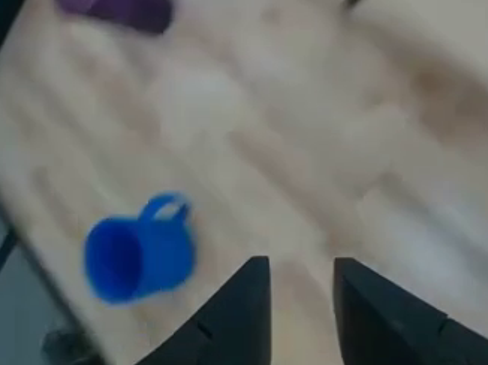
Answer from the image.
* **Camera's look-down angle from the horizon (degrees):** 59°
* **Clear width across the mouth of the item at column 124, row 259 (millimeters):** 79 millimeters
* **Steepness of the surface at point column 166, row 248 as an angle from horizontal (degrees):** 86°
